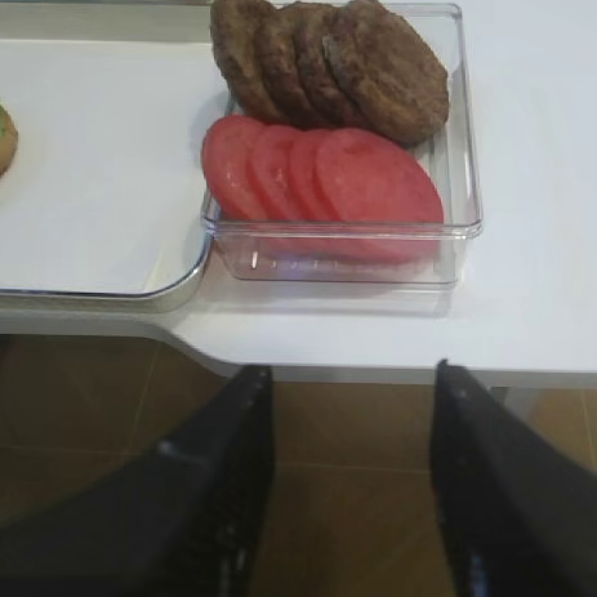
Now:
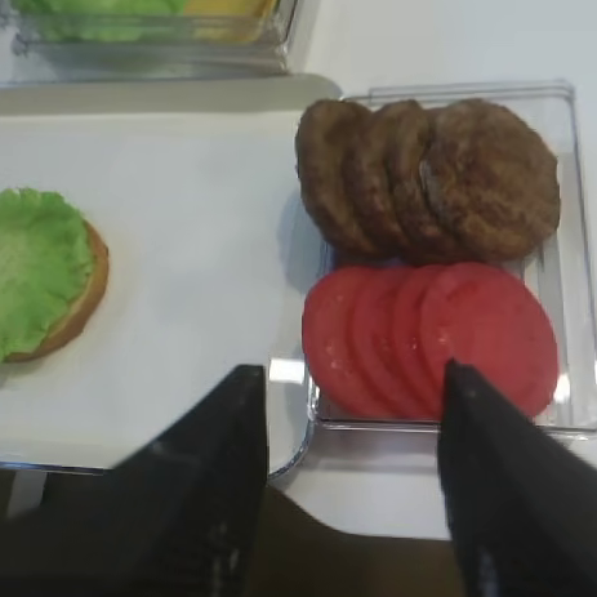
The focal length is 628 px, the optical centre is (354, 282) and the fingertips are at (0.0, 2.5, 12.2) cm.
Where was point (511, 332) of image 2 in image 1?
[401, 188]
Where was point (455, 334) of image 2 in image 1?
[350, 178]
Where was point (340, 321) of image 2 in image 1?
[240, 152]
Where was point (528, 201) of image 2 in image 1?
[420, 93]
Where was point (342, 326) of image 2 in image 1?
[241, 156]
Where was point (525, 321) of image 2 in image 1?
[415, 184]
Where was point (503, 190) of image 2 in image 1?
[398, 77]
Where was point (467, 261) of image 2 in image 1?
[363, 128]
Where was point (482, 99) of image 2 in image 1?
[382, 5]
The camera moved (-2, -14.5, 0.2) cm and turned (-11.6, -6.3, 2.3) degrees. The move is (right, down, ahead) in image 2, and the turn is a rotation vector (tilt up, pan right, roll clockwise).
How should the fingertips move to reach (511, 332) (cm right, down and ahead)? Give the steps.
In image 1: (401, 188)
Lens distortion: small
Without the rotation = (401, 188) rotated by (11.6, 6.3, -2.3) degrees = (469, 46)
Disparity in y = 46 − 332 = -286 px
Pixels from centre = 46 − 282 = -236 px
Depth = (focal length × move down − pixels from centre × move ahead) ÷ disparity = (628 × (-14.5) − (-236) × 0.2) ÷ (-286) = (-9106 − (-47.2)) ÷ (-286) = -9058.8 ÷ (-286) = 31.7 cm
Right of the camera = (x − centre x) × depth ÷ focal length = (511 − 354) × 31.7 ÷ 628 = 7.9 cm
Down from the camera = (y − centre y) × depth ÷ focal length = (332 − 282) × 31.7 ÷ 628 = 2.5 cm
From the fingertips = (right, down, depth) − fingertips = (7.9, 2.5, 31.7) − (0.0, 2.5, 12.2) = (7.9, 0.0, 19.5) cm
If I closed now, would that point be between the fingertips? no
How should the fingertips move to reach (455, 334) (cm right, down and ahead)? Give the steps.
In image 1: (350, 178)
Lens distortion: small
Without the rotation = (350, 178) rotated by (11.6, 6.3, -2.3) degrees = (414, 39)
Disparity in y = 39 − 334 = -295 px
Pixels from centre = 39 − 282 = -243 px
Depth = (focal length × move down − pixels from centre × move ahead) ÷ disparity = (628 × (-14.5) − (-243) × 0.2) ÷ (-295) = (-9106 − (-48.6)) ÷ (-295) = -9057.4 ÷ (-295) = 30.7 cm
Right of the camera = (x − centre x) × depth ÷ focal length = (455 − 354) × 30.7 ÷ 628 = 4.9 cm
Down from the camera = (y − centre y) × depth ÷ focal length = (334 − 282) × 30.7 ÷ 628 = 2.5 cm
From the fingertips = (right, down, depth) − fingertips = (4.9, 2.5, 30.7) − (0.0, 2.5, 12.2) = (4.9, 0.0, 18.5) cm
If I closed now, would that point be between the fingertips? no
